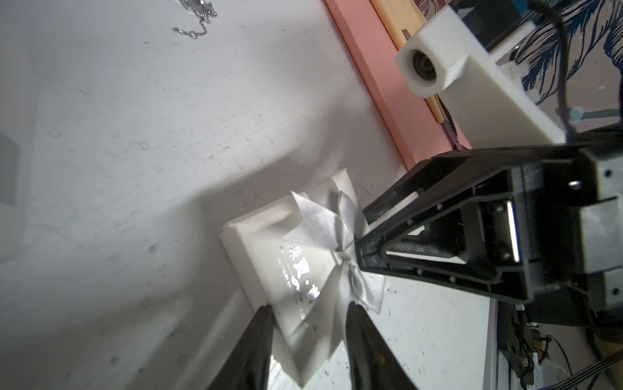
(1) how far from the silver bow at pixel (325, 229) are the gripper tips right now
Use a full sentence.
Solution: The gap from the gripper tips to the silver bow at pixel (325, 229) is around 3.6 centimeters.
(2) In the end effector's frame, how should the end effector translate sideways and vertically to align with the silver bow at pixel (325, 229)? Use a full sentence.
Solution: It's 0.8 centimeters right and 2.3 centimeters up in the gripper's frame.
